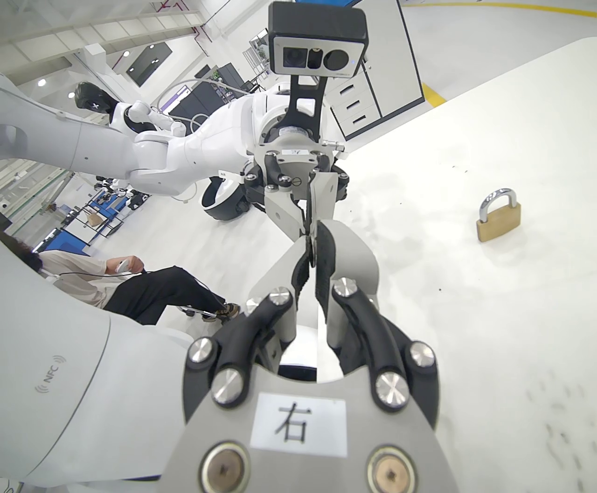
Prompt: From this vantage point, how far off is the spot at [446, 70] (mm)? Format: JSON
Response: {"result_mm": 1975}

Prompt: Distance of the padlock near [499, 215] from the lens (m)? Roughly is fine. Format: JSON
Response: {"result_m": 0.23}

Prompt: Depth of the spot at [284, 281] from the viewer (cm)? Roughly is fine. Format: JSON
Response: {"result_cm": 10}

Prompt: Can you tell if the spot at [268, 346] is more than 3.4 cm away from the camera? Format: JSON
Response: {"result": true}

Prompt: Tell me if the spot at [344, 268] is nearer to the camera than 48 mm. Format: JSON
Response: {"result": false}

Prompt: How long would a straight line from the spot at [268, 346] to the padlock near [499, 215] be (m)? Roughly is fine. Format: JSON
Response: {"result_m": 0.27}

